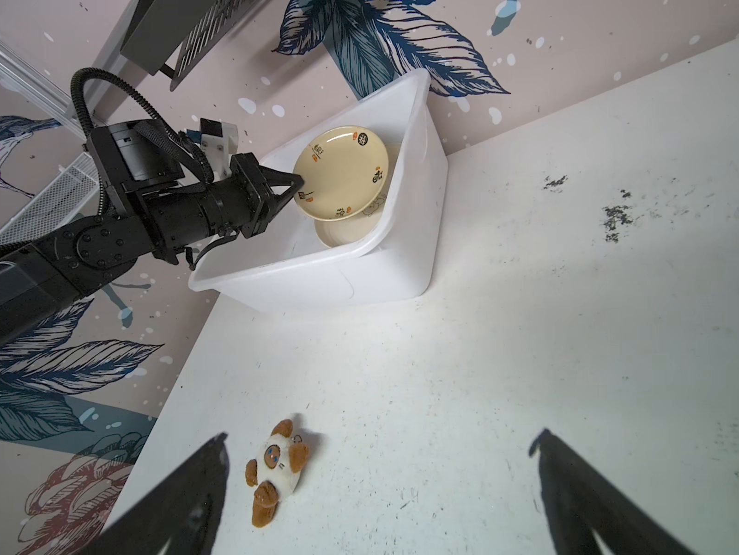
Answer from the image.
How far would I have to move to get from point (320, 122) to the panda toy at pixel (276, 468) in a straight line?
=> 53 centimeters
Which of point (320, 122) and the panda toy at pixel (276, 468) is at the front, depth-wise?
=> the panda toy at pixel (276, 468)
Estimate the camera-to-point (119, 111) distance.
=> 67 centimeters
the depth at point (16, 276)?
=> 27 centimeters
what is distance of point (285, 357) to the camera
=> 53 centimeters
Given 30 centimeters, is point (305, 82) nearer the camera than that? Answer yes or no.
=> no
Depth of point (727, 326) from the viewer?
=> 23 centimeters
